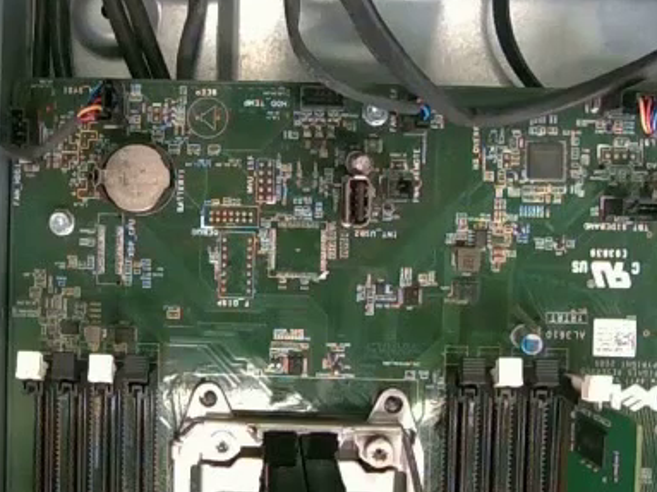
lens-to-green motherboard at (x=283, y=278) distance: 0.207 m
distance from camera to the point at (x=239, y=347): 0.207 m
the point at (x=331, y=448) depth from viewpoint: 0.152 m
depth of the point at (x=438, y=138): 0.208 m
